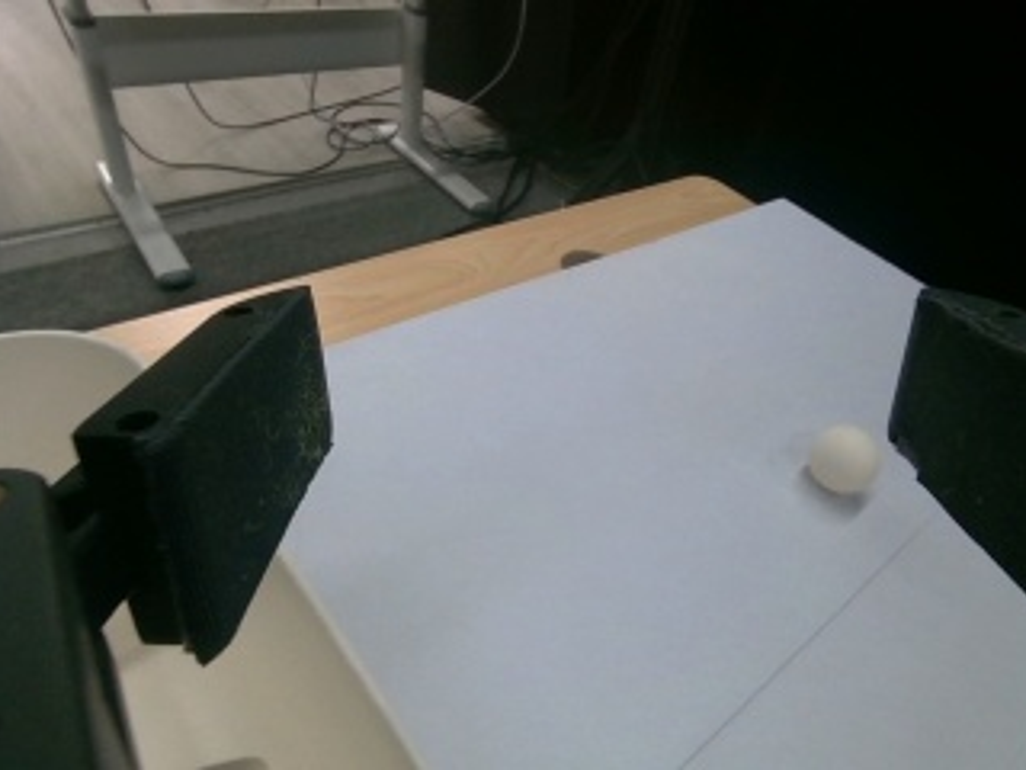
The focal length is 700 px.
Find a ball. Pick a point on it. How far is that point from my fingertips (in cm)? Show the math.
Where the fingertips would meet: at (597, 355), depth ~ 10.8 cm
Ball: at (844, 460), depth ~ 38.9 cm
Forward = object depth - fingertip depth = 38.9 - 10.8 = 28.1 cm
Right of the fingertips ~ 15.1 cm
Down from the fingertips ~ 4.7 cm
Straight-line distance = sqrt(forward**2 + right**2 + down**2) = sqrt(28.1**2 + 15.1**2 + 4.7**2) = 32.2 cm
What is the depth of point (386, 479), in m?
0.361
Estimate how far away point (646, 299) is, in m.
0.531
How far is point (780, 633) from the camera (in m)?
0.335
